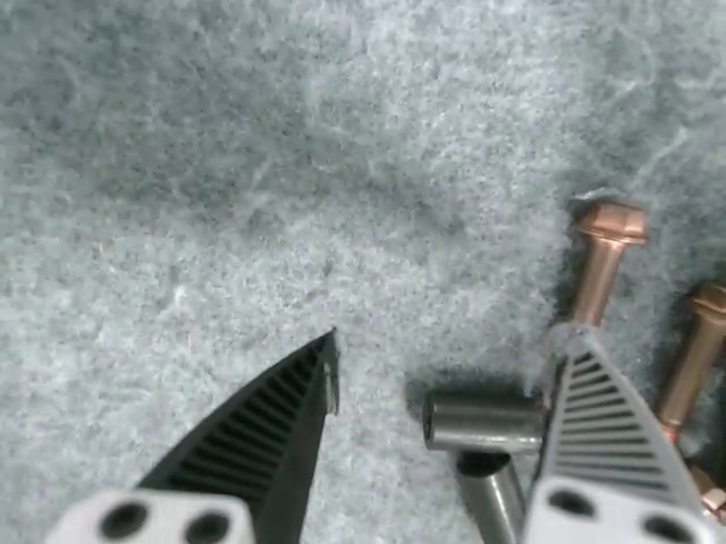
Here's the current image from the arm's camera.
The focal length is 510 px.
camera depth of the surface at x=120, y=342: 16.3 centimetres
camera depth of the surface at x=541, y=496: 7.1 centimetres
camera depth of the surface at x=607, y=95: 15.2 centimetres
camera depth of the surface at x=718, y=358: 16.9 centimetres
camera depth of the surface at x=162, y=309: 16.1 centimetres
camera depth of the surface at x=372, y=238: 15.8 centimetres
